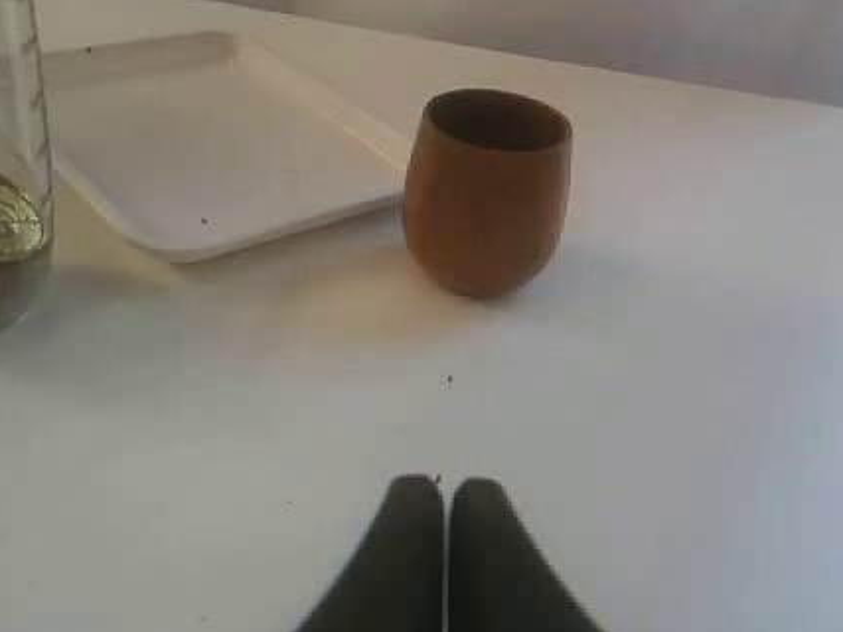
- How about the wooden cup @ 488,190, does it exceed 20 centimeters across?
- no
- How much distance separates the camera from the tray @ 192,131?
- 54.8 centimeters
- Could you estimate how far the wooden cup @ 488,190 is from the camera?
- 40.1 centimeters
